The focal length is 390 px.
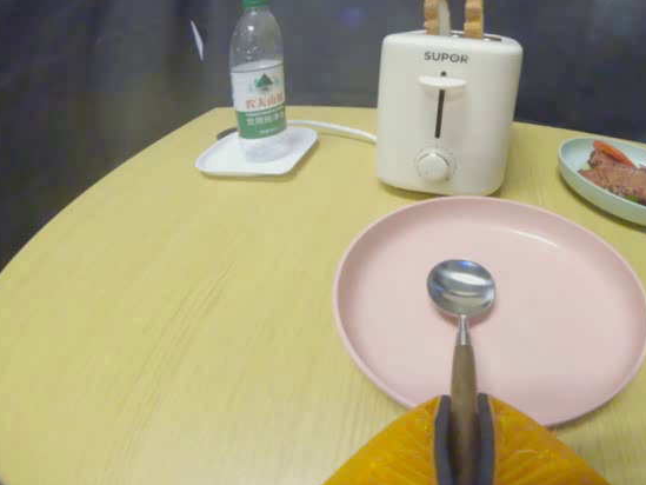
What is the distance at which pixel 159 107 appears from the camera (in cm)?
77.4

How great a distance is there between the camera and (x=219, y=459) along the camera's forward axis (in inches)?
6.84

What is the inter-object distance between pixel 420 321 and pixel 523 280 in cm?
8.7

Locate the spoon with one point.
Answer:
(463, 304)

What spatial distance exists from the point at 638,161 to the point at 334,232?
1.445ft

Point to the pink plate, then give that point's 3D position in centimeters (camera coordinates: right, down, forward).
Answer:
(557, 257), at (17.9, 1.3, 25.8)

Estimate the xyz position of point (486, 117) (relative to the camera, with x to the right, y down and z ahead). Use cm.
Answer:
(13.0, -12.4, 28.7)

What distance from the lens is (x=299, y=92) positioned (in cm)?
79.6

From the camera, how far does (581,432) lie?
147mm

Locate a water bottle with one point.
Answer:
(257, 74)

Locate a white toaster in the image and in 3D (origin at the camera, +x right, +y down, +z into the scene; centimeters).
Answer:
(447, 108), at (9.6, -12.9, 29.2)

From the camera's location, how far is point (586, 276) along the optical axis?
233 millimetres

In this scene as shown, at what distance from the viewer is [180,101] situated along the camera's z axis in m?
0.809

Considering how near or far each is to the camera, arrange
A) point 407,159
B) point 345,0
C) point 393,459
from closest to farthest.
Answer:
point 393,459 → point 407,159 → point 345,0

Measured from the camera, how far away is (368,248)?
0.267 meters

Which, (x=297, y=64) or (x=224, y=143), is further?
(x=297, y=64)

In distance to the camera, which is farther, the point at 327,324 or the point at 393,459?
the point at 327,324

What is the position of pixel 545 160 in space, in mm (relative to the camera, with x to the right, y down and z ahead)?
(281, -128, 430)

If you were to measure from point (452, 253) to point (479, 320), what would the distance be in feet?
0.235

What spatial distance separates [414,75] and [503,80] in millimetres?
73

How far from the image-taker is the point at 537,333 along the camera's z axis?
0.676 ft
